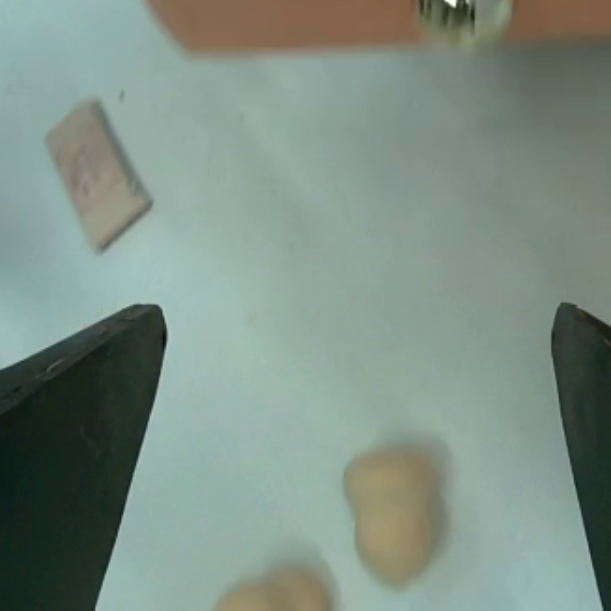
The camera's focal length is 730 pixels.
In this image, the depth of the knob at pixel (464, 0) is roughly 14.7 cm.
With respect to the gripper tips, the lateral displacement of the knob at pixel (464, 0) is 2.1 cm to the right.
